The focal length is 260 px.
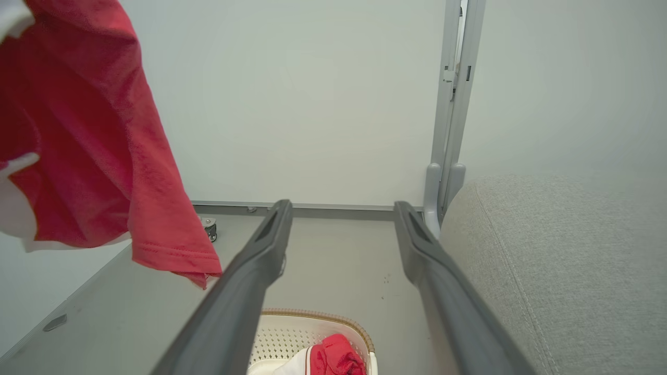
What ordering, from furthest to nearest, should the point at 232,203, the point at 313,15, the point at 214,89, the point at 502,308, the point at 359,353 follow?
1. the point at 232,203
2. the point at 214,89
3. the point at 313,15
4. the point at 359,353
5. the point at 502,308

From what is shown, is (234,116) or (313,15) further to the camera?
(234,116)

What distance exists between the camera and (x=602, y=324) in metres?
0.218

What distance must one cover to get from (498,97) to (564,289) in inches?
21.24

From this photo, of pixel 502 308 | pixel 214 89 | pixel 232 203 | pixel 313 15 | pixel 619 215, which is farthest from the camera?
pixel 232 203

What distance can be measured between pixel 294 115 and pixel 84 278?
0.746 meters

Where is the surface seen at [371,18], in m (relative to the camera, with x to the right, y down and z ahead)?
(0.094, -0.405, 0.609)

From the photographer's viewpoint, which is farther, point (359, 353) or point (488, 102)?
point (488, 102)

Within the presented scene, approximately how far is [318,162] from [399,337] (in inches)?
20.89

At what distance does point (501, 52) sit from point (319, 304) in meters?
0.760

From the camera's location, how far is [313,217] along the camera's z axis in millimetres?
982

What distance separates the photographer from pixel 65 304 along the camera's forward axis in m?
0.634

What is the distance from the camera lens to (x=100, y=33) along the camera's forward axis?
0.130 metres

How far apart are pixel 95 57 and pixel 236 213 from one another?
0.979 metres

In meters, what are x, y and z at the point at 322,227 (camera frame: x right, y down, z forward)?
(-0.037, 0.149, 0.920)

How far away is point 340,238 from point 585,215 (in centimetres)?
63.6

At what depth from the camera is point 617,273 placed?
0.252 m

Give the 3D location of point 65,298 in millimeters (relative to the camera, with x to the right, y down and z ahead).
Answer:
(-698, 293, 633)

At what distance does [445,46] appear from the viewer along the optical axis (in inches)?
24.10

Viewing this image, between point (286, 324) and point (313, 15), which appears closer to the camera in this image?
point (286, 324)

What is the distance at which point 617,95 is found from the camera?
1.914 ft

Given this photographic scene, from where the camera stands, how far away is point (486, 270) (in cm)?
33.7

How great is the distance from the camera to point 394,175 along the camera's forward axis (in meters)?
0.808
